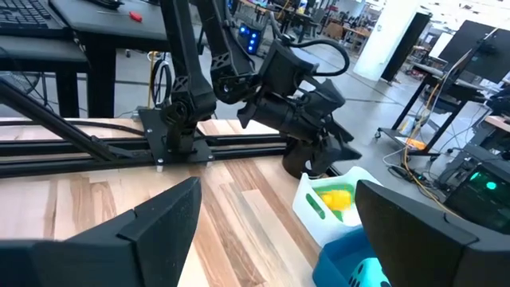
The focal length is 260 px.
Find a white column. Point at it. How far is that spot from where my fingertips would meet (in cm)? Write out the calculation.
Where the fingertips would meet: at (280, 188), depth ≈ 10.9 cm
White column: at (372, 60), depth ≈ 536.7 cm
Ahead = object depth - fingertip depth = 536.7 - 10.9 = 525.8 cm
Right of the fingertips ≈ 243.9 cm
Down from the fingertips ≈ -175.5 cm
Total distance = √(ahead² + right² + down²) = √(525.8² + 243.9² + (-175.5)²) = 605.6 cm
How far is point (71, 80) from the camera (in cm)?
113.2
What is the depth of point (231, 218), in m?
0.48
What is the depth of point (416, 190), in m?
2.60
